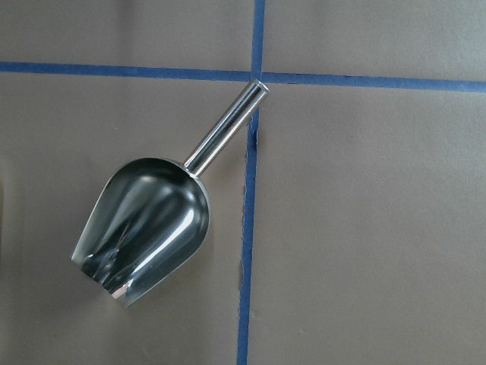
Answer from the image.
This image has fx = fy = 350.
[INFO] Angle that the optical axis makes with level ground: 89°
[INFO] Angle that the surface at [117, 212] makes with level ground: 8°
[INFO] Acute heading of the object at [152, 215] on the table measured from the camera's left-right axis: 50°
